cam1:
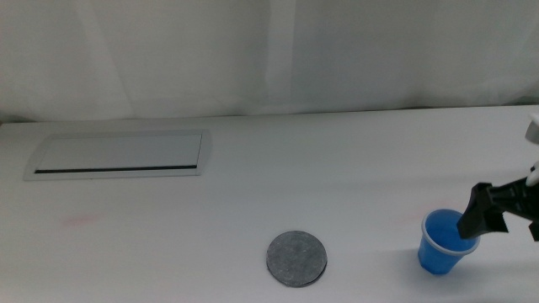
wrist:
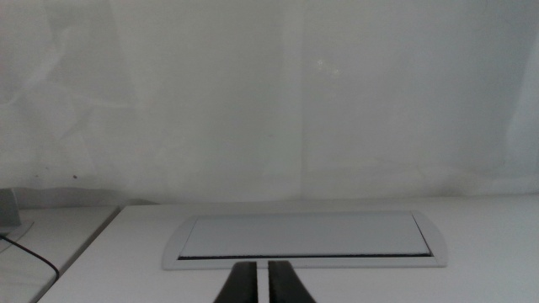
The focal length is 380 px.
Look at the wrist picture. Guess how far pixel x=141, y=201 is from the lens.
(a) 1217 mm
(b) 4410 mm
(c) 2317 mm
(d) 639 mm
(d) 639 mm

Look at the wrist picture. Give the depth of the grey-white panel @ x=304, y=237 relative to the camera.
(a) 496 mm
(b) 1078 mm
(a) 496 mm

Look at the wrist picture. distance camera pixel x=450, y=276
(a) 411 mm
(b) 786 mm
(a) 411 mm

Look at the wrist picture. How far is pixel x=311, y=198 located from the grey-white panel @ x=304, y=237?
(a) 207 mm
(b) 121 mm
(b) 121 mm

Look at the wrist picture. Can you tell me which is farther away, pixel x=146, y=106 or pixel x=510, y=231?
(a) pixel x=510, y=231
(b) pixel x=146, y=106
(b) pixel x=146, y=106

